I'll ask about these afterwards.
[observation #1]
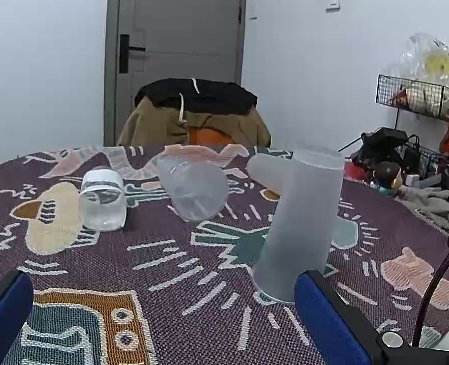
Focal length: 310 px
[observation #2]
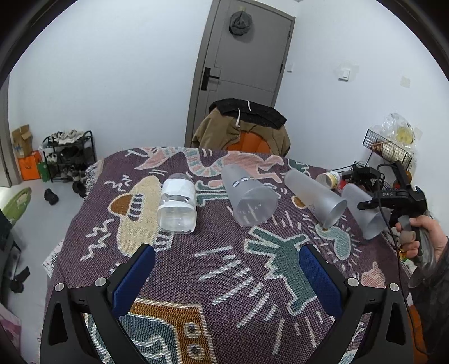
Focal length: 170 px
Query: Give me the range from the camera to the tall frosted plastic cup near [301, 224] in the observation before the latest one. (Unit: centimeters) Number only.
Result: 29
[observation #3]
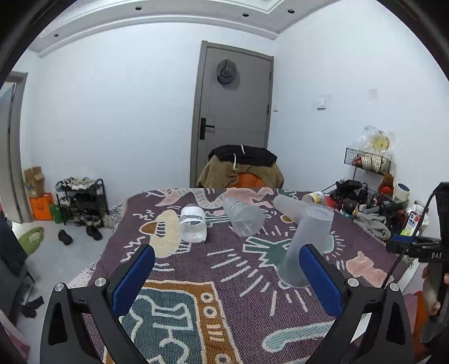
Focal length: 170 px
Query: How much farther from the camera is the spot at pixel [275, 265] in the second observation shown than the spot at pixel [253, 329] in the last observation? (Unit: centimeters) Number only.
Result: 7
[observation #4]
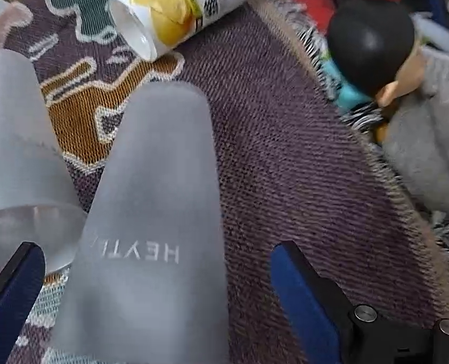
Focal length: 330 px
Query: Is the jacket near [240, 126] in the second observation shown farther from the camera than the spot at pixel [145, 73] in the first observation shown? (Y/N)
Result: N
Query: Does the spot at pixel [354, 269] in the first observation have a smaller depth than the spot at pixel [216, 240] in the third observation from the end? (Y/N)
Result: N
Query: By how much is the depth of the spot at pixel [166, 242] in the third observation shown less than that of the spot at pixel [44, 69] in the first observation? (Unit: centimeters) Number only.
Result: 111
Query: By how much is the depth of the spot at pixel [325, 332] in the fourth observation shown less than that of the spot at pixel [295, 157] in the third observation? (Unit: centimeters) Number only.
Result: 141
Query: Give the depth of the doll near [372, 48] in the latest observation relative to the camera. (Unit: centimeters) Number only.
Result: 16
